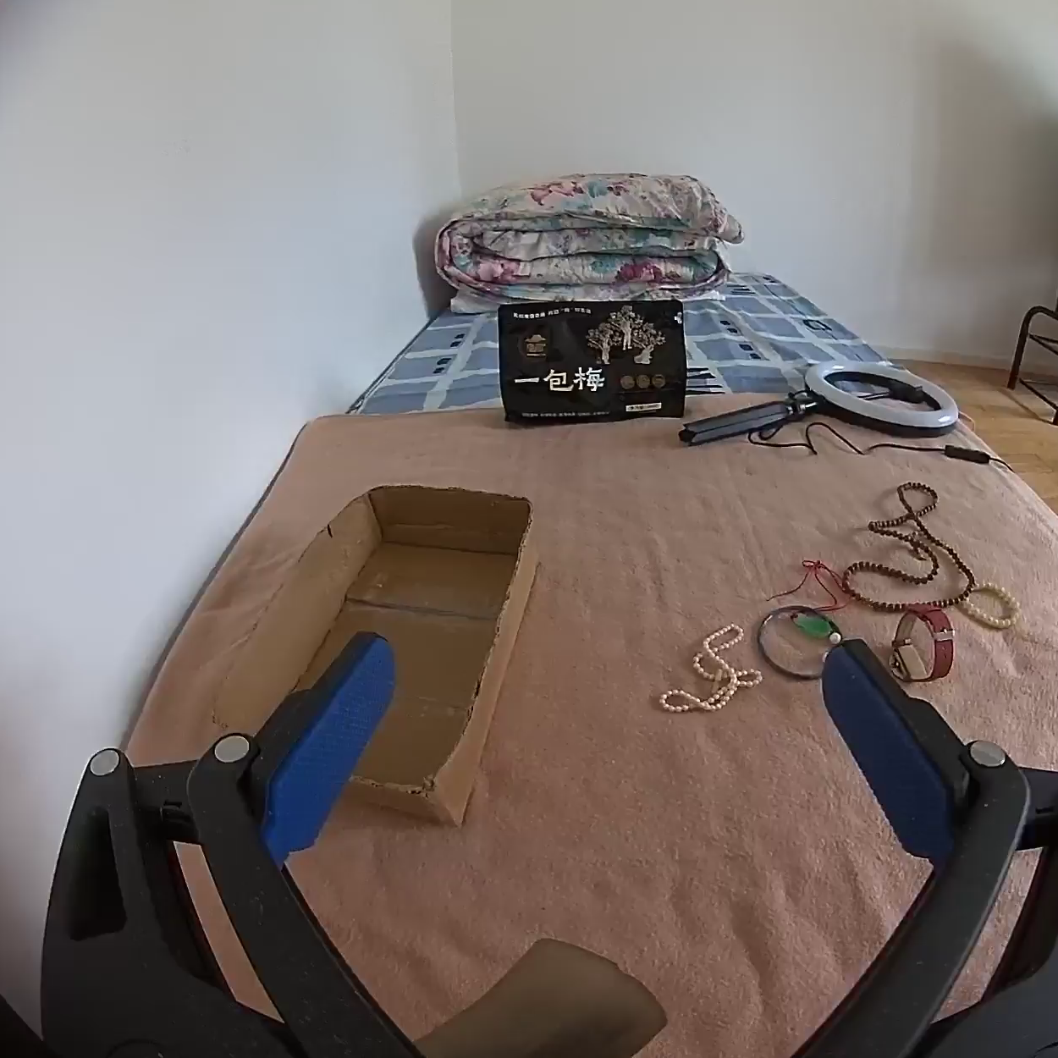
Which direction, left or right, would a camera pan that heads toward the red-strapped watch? right
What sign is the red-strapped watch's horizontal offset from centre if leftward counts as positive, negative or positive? negative
